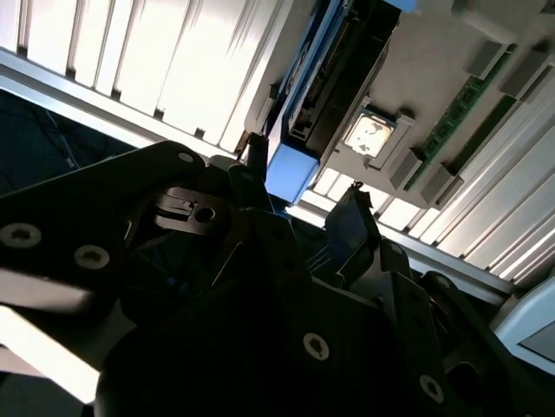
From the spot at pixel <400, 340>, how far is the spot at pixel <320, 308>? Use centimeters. I get 2.0 centimeters.
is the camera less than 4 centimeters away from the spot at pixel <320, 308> No
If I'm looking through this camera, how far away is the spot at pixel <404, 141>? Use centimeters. About 30.1 centimeters from the camera.
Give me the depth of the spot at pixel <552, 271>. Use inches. About 15.3 inches from the camera.
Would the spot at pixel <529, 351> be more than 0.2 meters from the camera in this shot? Yes
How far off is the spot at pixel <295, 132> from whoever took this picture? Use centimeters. The spot at pixel <295, 132> sits about 15.7 centimeters away.
